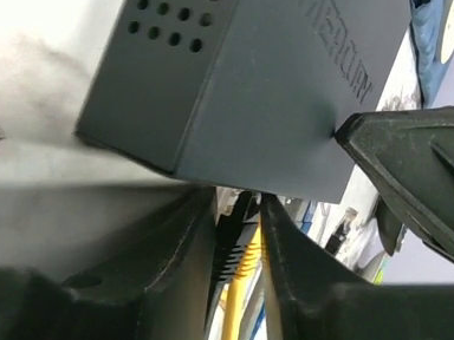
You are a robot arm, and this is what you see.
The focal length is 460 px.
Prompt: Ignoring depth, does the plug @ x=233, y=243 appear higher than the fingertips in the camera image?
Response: no

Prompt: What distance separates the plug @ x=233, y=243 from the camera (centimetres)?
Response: about 14.4 cm

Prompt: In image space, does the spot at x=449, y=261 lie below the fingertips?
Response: yes

